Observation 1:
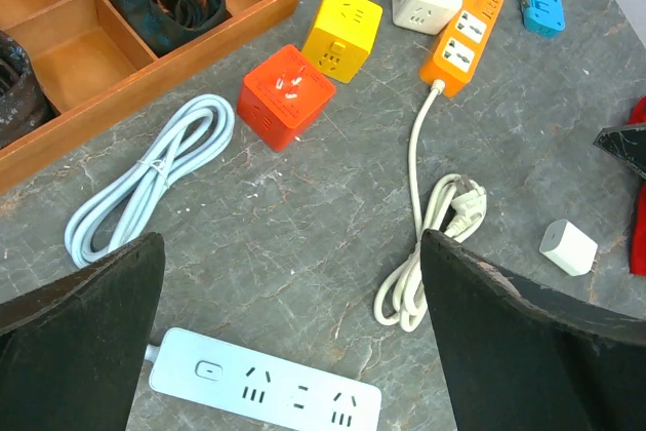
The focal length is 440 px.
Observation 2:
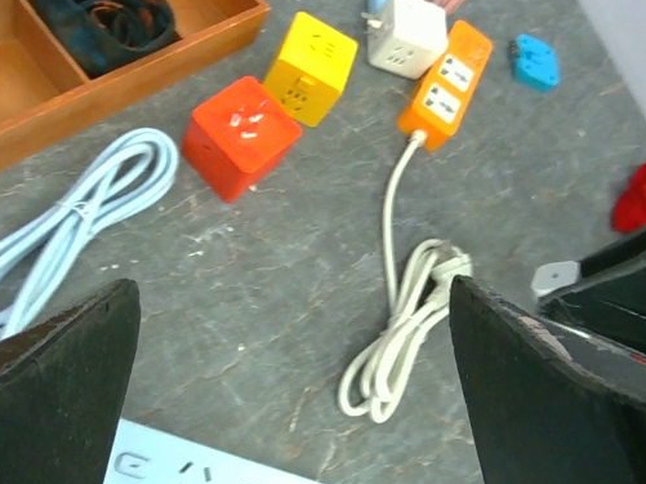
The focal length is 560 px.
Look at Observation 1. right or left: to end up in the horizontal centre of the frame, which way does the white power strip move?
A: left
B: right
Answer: B
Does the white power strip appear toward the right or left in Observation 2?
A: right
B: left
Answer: B
